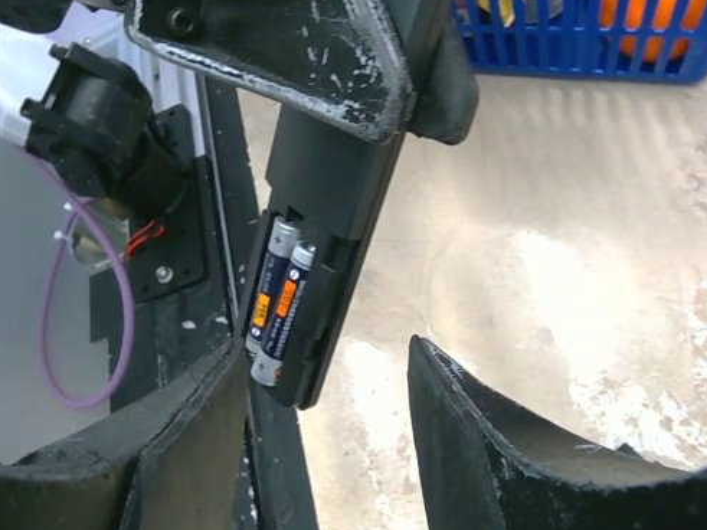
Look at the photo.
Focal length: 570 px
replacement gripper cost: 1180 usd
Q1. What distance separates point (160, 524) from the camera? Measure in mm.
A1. 72

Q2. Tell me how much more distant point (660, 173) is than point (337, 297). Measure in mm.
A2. 235

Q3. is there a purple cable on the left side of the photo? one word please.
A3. yes

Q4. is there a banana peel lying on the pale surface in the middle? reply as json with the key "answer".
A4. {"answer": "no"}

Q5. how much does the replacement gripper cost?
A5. 1180 usd

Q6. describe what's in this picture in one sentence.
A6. a black gripper holds a dark remote-like device with its battery compartment open and two batteries inside, above a pale, worn surface with a blue plastic basket at the top right.

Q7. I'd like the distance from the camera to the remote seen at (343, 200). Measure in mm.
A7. 130

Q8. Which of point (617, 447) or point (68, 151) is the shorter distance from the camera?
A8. point (617, 447)

